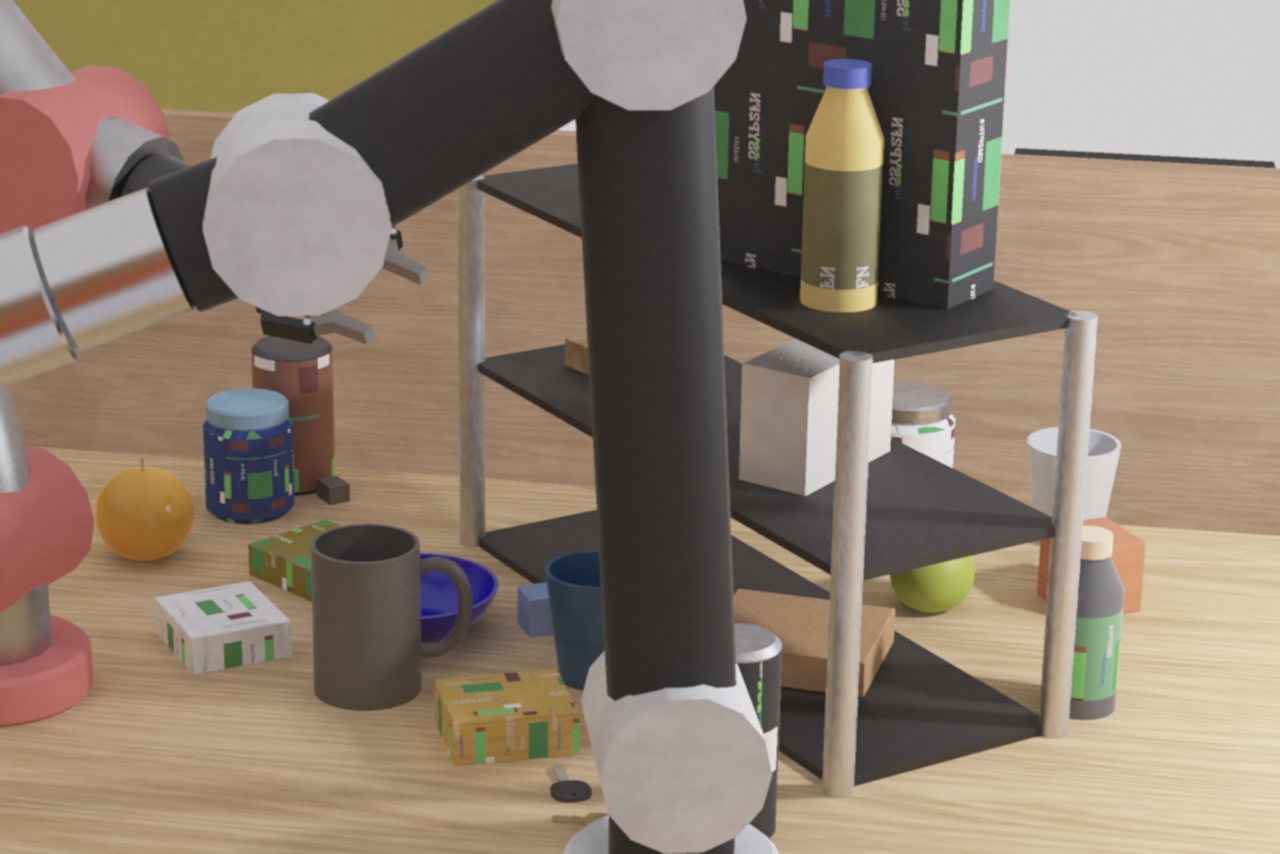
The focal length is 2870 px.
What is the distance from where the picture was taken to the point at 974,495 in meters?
1.95

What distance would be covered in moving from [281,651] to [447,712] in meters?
0.20

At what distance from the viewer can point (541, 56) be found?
1.50 meters

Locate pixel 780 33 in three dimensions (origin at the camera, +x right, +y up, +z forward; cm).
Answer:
(9.2, 25.8, 187.9)

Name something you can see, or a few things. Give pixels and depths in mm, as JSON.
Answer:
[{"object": "mug", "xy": [374, 615], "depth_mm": 1943}, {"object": "box", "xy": [506, 717], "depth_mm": 1884}]

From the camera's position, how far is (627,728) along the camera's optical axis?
1.61m

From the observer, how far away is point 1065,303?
2.55 m

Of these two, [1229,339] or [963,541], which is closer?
[963,541]

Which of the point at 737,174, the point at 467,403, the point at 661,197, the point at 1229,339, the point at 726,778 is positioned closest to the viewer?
the point at 661,197

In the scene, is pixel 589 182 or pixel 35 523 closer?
pixel 589 182

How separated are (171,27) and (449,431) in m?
4.15

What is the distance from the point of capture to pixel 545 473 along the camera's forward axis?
105.72 inches

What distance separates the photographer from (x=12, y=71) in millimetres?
1823

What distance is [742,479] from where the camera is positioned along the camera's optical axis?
1.97 meters

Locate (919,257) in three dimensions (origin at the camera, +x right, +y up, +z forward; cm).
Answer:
(18.1, 11.0, 186.0)

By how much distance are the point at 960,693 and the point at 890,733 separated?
8.5 centimetres

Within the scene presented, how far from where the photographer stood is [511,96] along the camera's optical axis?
150.8 cm

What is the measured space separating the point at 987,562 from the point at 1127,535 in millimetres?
136
